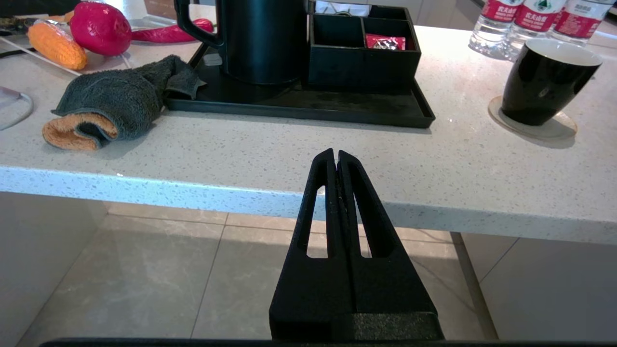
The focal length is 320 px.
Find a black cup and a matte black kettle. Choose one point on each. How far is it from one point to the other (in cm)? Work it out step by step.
Black cup: pixel (544, 79), depth: about 39.9 cm
Matte black kettle: pixel (263, 38), depth: about 42.6 cm
Gap in the image plane: about 37.0 cm
Depth gap = 42.6 - 39.9 = 2.7 cm
Distance = sqrt(gap in the image plane^2 + depth gap^2) = sqrt(37.0^2 + 2.7^2) = 37.1 cm
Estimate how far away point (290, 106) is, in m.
0.43
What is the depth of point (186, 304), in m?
1.12
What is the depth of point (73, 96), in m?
0.33
